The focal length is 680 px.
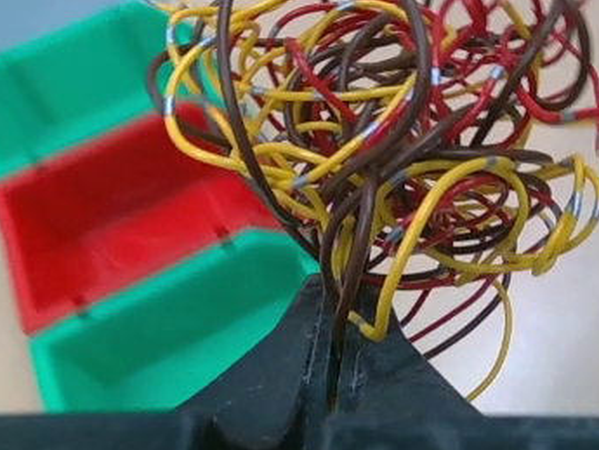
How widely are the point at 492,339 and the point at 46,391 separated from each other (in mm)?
261

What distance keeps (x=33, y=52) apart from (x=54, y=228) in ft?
0.451

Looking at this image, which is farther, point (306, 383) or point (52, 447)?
point (306, 383)

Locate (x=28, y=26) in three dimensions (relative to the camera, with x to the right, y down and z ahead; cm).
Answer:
(-22.8, -16.9, 60.1)

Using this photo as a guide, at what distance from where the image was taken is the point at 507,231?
0.429 ft

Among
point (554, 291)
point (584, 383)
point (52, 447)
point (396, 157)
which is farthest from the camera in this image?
point (554, 291)

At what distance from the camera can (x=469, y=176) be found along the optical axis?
123mm

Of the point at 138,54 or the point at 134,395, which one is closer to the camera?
the point at 134,395

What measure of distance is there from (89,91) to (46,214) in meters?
0.132

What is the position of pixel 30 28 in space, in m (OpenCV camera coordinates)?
(-0.228, -0.168, 0.603)

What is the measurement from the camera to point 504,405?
40.1cm

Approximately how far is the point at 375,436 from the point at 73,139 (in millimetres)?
465

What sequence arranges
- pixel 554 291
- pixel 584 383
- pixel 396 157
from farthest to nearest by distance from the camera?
pixel 554 291, pixel 584 383, pixel 396 157

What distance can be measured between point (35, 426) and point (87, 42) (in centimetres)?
54.5

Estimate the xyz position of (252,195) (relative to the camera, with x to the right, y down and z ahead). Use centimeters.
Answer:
(-3.3, -2.2, 50.8)

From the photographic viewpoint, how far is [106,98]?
1.899 ft

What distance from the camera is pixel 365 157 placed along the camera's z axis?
114mm

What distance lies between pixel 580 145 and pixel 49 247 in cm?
38.4

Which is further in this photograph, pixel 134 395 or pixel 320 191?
pixel 134 395

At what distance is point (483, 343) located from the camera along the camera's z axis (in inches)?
16.67

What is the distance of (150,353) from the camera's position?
44.4 centimetres

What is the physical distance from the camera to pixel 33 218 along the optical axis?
1.565 ft

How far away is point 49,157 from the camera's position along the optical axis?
46.2 centimetres
